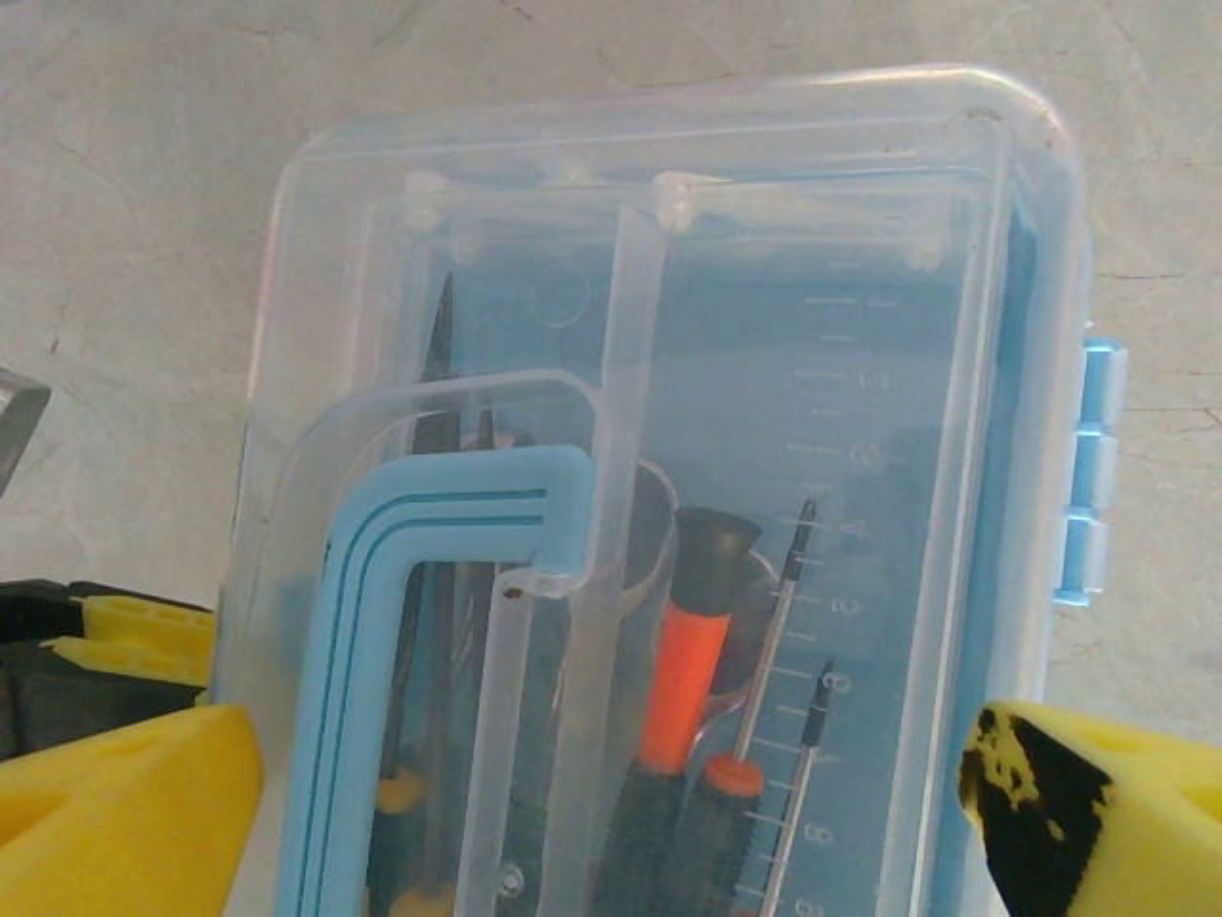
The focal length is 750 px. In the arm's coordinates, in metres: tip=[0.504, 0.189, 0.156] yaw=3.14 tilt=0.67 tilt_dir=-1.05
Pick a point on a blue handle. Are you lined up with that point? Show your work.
Blue handle: at (510, 505)
Going straight down, the gripper lands at: (705, 682)
Error right in the picture ~ -0.024 m
Error up in the picture ~ 0.031 m
Picture right, in the arm's axes = (cos(yaw), sin(yaw)) = (cos(3.14), sin(3.14)) = (-1.000, 0.002)
Picture up, in the arm's axes = (-sin(yaw), cos(yaw)) = (-0.002, -1.000)
Move = error right * picture right + error up * picture up = -0.024 * (-1.000, 0.002) + 0.031 * (-0.002, -1.000) = (0.024, -0.031) m
Target = tip + move = (0.504, 0.189) + (0.024, -0.031) = (0.528, 0.158) m
Length of the move = sqrt(0.024**2 + (-0.031)**2) = 0.039 m
Lined up (within 0.02 m)? 0.039 >= 0.02, so no
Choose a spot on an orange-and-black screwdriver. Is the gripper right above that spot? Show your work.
Orange-and-black screwdriver: at (631, 854)
Going straight down, the gripper lands at: (705, 682)
Error right in the picture ~ -0.015 m
Error up in the picture ~ -0.031 m
Picture right, in the arm's axes = (cos(yaw), sin(yaw)) = (cos(3.14), sin(3.14)) = (-1.000, 0.002)
Picture up, in the arm's axes = (-sin(yaw), cos(yaw)) = (-0.002, -1.000)
Move = error right * picture right + error up * picture up = -0.015 * (-1.000, 0.002) + (-0.031) * (-0.002, -1.000) = (0.015, 0.031) m
Target = tip + move = (0.504, 0.189) + (0.015, 0.031) = (0.519, 0.220) m
Length of the move = sqrt(0.015**2 + 0.031**2) = 0.034 m
Lined up (within 0.02 m)? 0.034 >= 0.02, so no
